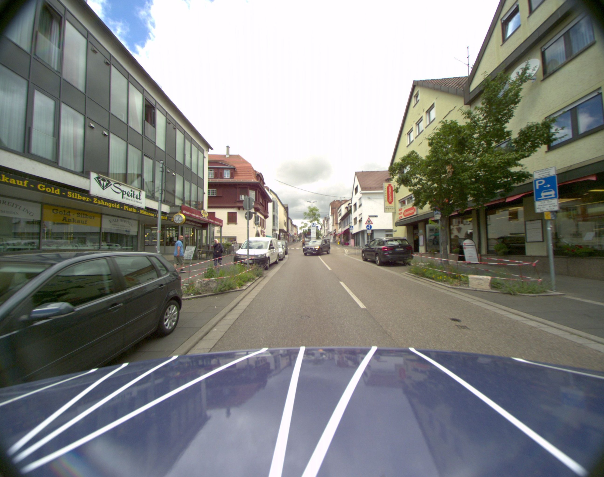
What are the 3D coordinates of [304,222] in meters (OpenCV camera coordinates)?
(0.26, -2.91, 34.28)

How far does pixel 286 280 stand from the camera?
8984 millimetres

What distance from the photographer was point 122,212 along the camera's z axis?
32.6 feet

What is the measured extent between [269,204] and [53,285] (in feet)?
144

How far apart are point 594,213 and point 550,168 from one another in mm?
7298

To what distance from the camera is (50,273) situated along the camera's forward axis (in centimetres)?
214

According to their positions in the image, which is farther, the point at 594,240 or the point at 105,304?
the point at 594,240

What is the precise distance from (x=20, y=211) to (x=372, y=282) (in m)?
13.0

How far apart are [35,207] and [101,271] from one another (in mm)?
9244

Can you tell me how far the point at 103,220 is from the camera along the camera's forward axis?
10.5 metres

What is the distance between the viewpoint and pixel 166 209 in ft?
47.9

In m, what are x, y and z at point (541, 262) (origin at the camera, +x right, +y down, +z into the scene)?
(9.13, 0.83, 8.11)

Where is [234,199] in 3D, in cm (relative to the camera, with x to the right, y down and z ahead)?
(-954, -570, 2923)

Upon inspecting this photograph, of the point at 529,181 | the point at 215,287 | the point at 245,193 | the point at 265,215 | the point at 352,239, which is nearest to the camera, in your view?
the point at 215,287

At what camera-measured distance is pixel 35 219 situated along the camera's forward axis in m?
7.83

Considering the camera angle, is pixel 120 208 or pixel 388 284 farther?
pixel 120 208

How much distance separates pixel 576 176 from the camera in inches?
246

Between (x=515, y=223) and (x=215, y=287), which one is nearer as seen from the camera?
(x=215, y=287)

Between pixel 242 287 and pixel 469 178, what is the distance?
7.88 metres

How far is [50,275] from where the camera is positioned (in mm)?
2132

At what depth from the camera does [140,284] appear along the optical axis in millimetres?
3252

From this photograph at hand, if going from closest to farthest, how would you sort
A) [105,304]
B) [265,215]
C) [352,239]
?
[105,304] < [265,215] < [352,239]

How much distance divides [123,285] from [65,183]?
8976 mm
